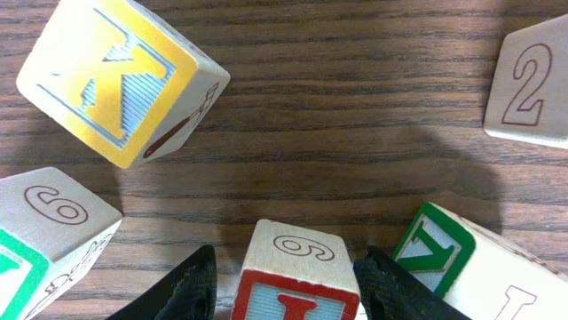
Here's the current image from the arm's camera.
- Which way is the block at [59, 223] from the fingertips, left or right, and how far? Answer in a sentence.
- The side offset from the fingertips to the block at [59, 223] works out to 2.4 in to the left.
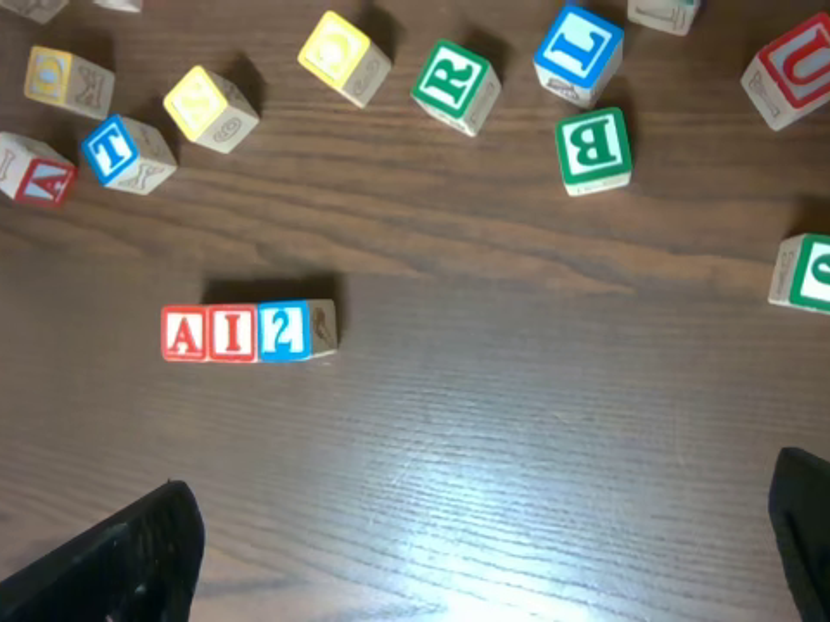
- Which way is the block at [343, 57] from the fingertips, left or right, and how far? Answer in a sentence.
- The side offset from the fingertips to the block at [343, 57] works out to 2.4 in to the left.
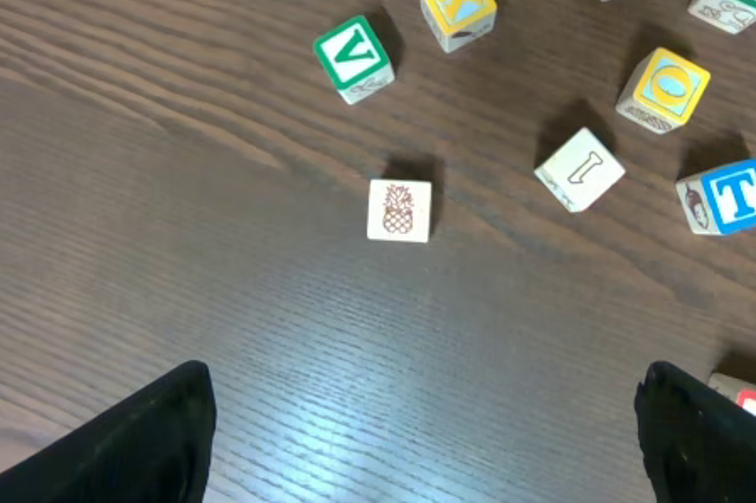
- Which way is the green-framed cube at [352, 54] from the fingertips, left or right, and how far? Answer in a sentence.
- The side offset from the fingertips to the green-framed cube at [352, 54] works out to 1.4 in to the left.
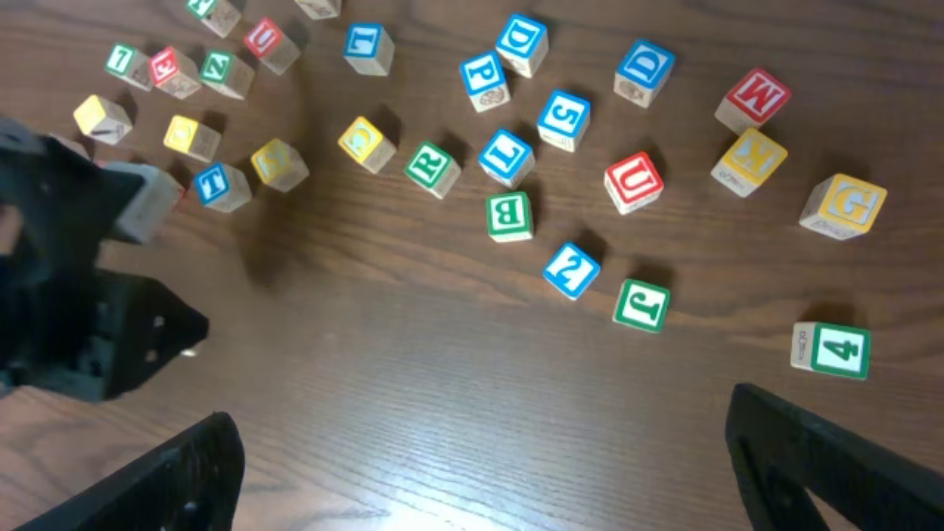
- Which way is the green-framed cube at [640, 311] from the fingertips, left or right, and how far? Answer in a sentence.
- The side offset from the fingertips to the green-framed cube at [640, 311] works out to 4.5 in to the right.
